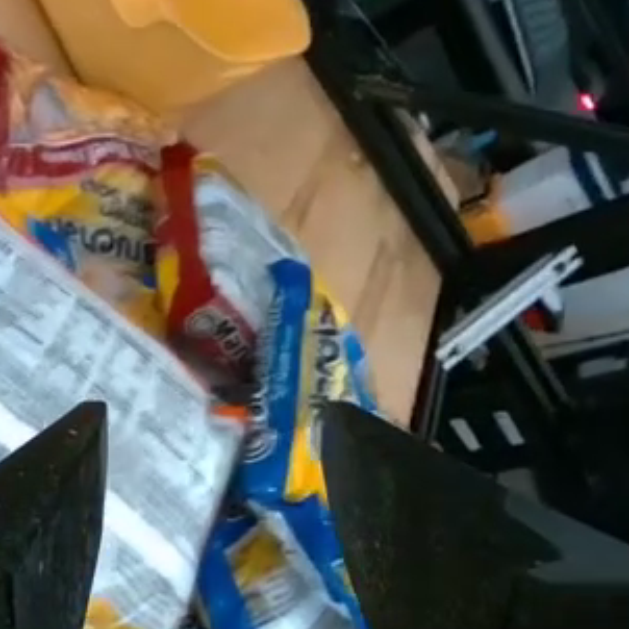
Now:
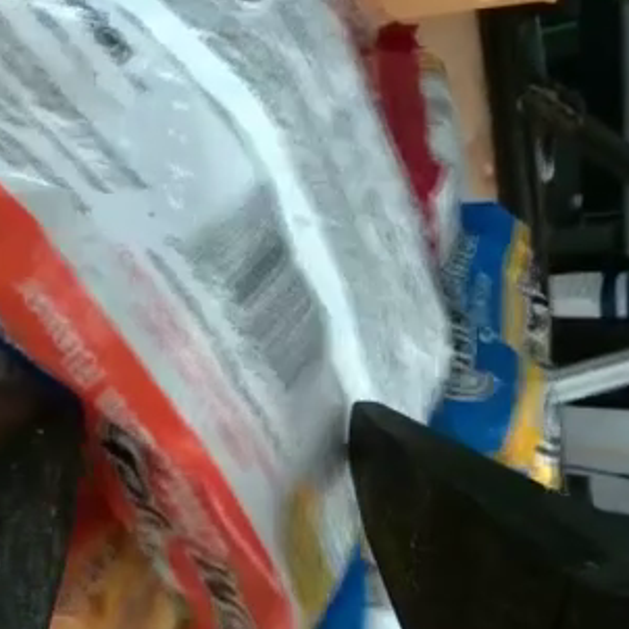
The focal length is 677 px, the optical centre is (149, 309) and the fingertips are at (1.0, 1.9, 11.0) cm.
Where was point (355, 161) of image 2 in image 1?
[76, 373]
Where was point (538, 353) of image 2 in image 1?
[325, 387]
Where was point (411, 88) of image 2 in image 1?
[186, 204]
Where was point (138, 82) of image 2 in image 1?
out of view
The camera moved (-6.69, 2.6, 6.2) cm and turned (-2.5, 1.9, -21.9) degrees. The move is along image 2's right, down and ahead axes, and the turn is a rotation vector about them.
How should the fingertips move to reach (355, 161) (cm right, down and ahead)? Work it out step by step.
In image 1: (76, 373)
Lens distortion: small
Without the rotation = (76, 373) rotated by (2.5, -1.9, 21.9) degrees = (41, 308)
Parallax in x = 41 - 355 = -314 px
Pixels from centre = 41 - 149 = -108 px
Depth = (focal length * move right - pixels from centre * move ahead) / parallax = (677 * (-6.69) - (-108) * 6.2) / (-314) = (-4529.13 - (-669.6)) / (-314) = -3859.53 / (-314) = 12.3 cm
Right of the camera = (x - centre x) * depth / focal length = (355 - 149) * 12.3 / 677 = 3.7 cm
Down from the camera = (y - centre y) * depth / focal length = (161 - 309) * 12.3 / 677 = -2.7 cm
Offset = (right, down, depth) - fingertips = (3.7, -2.7, 12.3) - (1.0, 1.9, 11.0) = (2.7, -4.6, 1.3) cm
Would closing now pinch that exact spot? no
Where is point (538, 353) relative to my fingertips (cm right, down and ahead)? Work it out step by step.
In image 1: (325, 387)
Lens distortion: small
Without the rotation = (325, 387) rotated by (2.5, -1.9, 21.9) degrees = (265, 412)
Parallax in x = 265 - 538 = -273 px
Pixels from centre = 265 - 149 = 116 px
Depth = (focal length * move right - pixels from centre * move ahead) / parallax = (677 * (-6.69) - 116 * 6.2) / (-273) = (-4529.13 - 719.2) / (-273) = -5248.33 / (-273) = 19.2 cm
Right of the camera = (x - centre x) * depth / focal length = (538 - 149) * 19.2 / 677 = 11.0 cm
Down from the camera = (y - centre y) * depth / focal length = (353 - 309) * 19.2 / 677 = 1.2 cm
Offset = (right, down, depth) - fingertips = (11.0, 1.2, 19.2) - (1.0, 1.9, 11.0) = (10.0, -0.7, 8.2) cm
Would closing now pinch that exact spot? no
